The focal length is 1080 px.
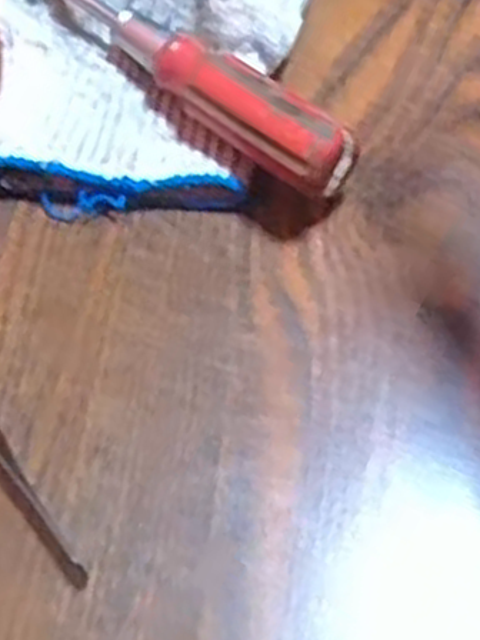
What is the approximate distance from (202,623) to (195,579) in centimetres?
1.1

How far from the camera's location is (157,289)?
301 mm

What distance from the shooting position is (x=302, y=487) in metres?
0.27

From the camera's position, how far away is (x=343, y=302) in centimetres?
29.7

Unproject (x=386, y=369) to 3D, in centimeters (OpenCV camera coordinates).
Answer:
(3.9, 1.3, 28.8)

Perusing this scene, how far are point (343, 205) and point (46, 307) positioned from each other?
0.09 m

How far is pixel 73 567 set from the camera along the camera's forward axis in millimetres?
261

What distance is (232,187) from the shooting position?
30.5cm

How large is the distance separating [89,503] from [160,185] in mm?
94

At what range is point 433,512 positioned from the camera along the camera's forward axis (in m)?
0.27

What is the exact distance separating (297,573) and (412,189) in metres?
0.12

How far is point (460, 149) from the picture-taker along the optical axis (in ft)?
1.06

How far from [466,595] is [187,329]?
10.0cm

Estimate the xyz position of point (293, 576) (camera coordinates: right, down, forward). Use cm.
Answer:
(1.3, 6.2, 26.0)

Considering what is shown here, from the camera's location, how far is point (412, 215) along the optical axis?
312 mm

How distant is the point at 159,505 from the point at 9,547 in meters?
0.04

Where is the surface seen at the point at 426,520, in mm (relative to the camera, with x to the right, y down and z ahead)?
(46, 50, 267)

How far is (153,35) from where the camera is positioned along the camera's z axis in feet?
1.04
